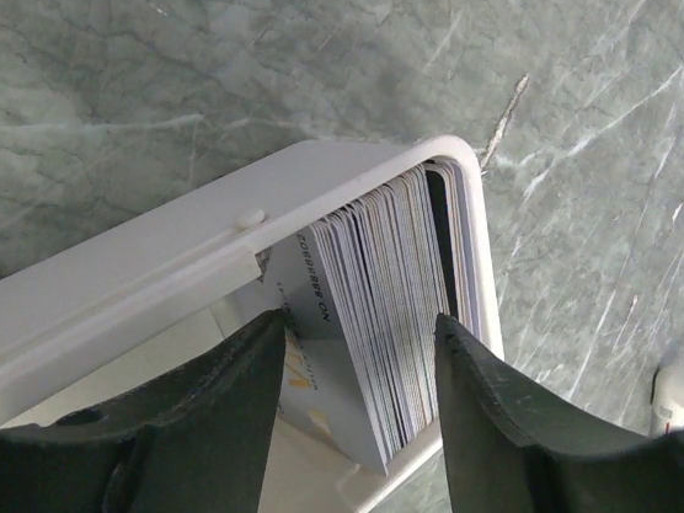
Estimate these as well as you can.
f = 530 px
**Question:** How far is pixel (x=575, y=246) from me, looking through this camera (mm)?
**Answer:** 301mm

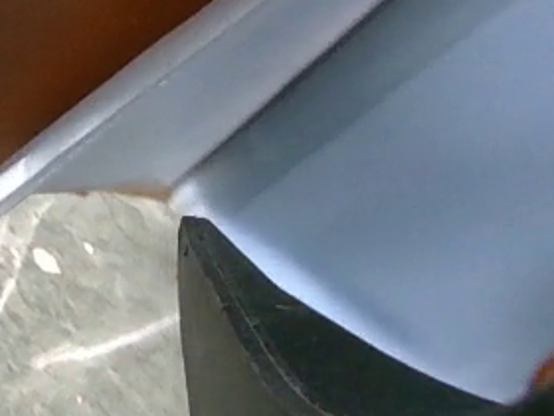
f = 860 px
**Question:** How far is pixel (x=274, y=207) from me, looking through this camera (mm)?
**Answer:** 169mm

